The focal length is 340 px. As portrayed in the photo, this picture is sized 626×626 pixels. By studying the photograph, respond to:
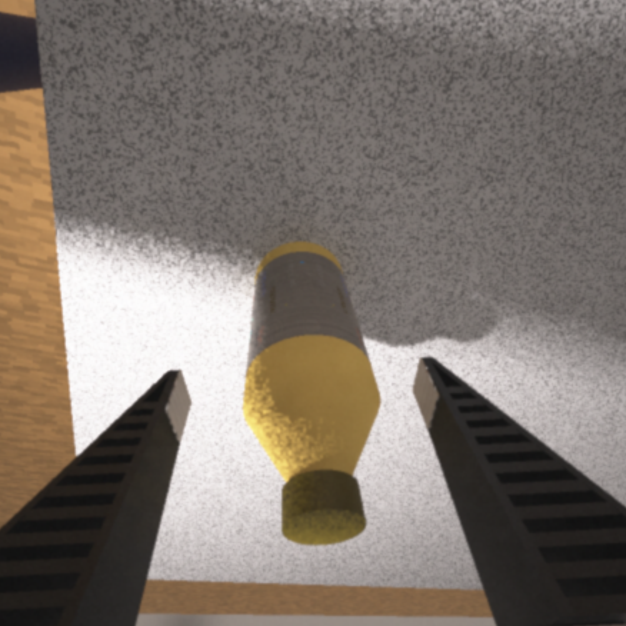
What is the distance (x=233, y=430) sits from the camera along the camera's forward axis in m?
0.358

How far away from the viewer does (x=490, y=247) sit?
0.809ft

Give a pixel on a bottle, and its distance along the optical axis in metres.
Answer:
[310, 390], 0.137 metres

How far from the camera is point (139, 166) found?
0.189 meters

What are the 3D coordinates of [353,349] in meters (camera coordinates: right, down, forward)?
(0.018, 0.016, 0.157)

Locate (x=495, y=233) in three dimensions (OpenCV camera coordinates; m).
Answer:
(0.128, -0.058, 0.239)

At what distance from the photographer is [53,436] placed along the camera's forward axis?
5.142ft

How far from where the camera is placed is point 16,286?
1.065 m

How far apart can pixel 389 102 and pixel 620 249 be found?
214 mm

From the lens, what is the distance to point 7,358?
1.249 metres

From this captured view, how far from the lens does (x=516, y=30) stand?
0.167 m

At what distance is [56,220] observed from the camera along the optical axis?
0.670 ft
